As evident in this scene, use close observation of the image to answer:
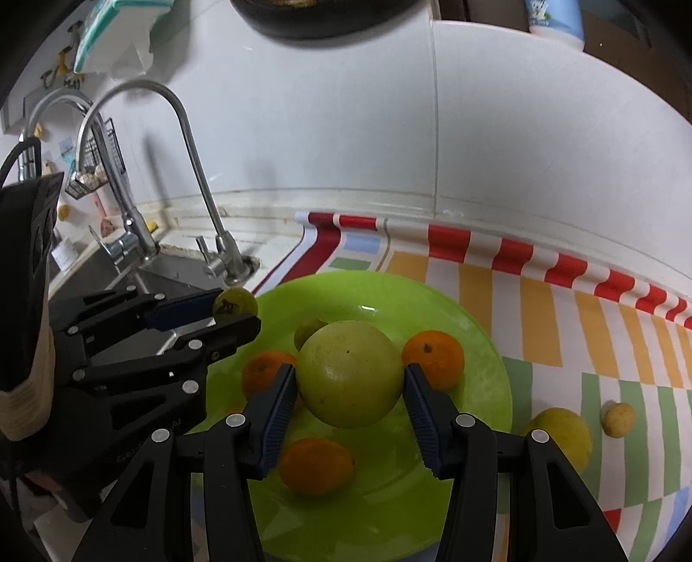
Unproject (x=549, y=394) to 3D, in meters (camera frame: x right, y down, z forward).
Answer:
(0.147, 0.072, 0.146)

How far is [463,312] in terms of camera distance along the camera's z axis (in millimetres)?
190

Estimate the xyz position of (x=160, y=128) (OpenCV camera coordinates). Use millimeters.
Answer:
(-332, -297, 306)

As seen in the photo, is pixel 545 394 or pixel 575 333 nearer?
pixel 545 394

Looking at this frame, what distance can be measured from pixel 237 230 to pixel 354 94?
26.3 cm

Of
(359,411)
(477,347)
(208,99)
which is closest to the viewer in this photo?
(359,411)

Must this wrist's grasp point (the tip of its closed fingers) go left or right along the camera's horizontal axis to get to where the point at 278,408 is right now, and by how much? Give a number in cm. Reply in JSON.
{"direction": "left", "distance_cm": 2.7}

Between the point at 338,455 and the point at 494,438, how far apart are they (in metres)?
0.083

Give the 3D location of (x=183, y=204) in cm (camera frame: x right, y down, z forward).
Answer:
(-31.5, -17.7, 41.1)

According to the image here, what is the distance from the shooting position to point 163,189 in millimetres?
413

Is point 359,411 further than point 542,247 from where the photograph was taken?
No

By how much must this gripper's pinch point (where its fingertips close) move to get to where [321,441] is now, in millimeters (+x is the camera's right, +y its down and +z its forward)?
(-16, 38, -5)

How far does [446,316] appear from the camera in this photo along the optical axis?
0.630 feet

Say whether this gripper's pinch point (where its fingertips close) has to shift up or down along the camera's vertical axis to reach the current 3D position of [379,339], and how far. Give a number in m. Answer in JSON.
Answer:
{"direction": "up", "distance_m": 0.019}

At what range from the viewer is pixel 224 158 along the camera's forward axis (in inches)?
12.40

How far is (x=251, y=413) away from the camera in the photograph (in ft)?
0.265

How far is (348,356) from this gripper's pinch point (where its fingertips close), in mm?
32

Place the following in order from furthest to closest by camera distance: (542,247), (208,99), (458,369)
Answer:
(208,99), (542,247), (458,369)

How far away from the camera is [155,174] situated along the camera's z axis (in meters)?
0.391

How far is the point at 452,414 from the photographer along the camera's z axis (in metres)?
0.078

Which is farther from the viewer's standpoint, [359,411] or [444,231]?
[444,231]

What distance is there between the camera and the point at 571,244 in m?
0.206

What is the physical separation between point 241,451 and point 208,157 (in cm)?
40.9

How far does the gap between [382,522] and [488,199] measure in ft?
0.914

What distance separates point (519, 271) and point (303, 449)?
0.259 meters

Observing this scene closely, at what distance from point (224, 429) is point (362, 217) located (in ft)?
0.810

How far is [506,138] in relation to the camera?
180 millimetres
